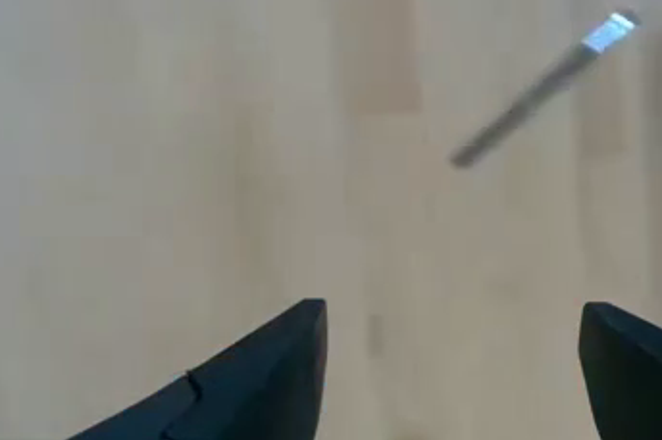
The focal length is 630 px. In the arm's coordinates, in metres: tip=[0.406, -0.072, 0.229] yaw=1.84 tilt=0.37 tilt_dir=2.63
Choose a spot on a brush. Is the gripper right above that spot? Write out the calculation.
Brush: at (545, 91)
Going straight down, the gripper lands at: (299, 218)
Offset right in the image ≈ 0.144 m
Offset up in the image ≈ 0.070 m
Image right, in the arm's axes = (cos(yaw), sin(yaw)) = (cos(1.84), sin(1.84)) = (-0.266, 0.964)
Image up, in the arm's axes = (-sin(yaw), cos(yaw)) = (-0.964, -0.266)
Move = offset right × image right + offset up × image up = 0.144 × (-0.266, 0.964) + 0.070 × (-0.964, -0.266) = (-0.106, 0.120) m
Target = tip + move = (0.406, -0.072) + (-0.106, 0.120) = (0.300, 0.048) m
Distance to move = √((-0.106)² + 0.120²) = 0.160 m
Lined up (within 0.02 m)? 0.160 ≥ 0.02, so no
